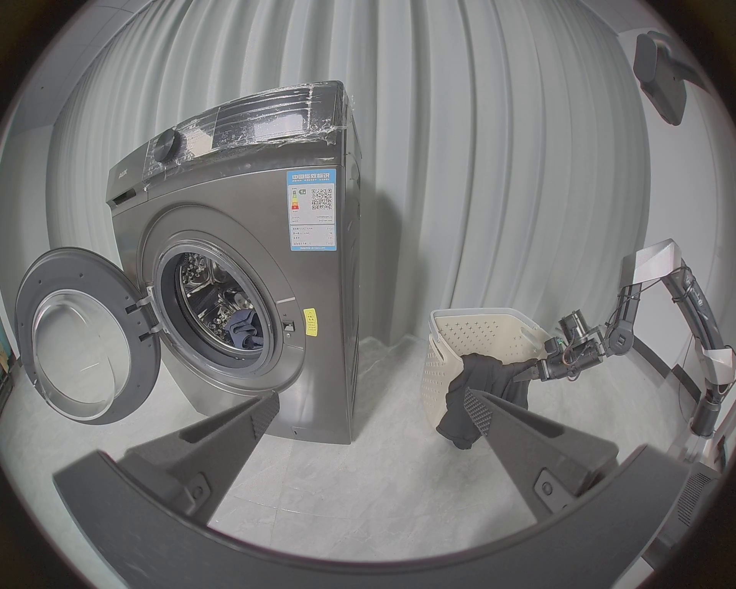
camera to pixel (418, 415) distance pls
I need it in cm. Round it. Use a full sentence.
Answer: Seen from the camera, pixel (418, 415) lies at a depth of 64 cm.
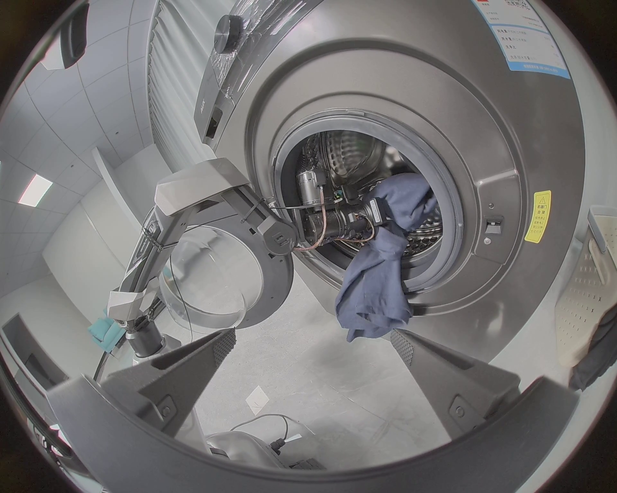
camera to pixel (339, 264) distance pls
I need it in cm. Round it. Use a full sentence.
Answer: Seen from the camera, pixel (339, 264) lies at a depth of 39 cm.
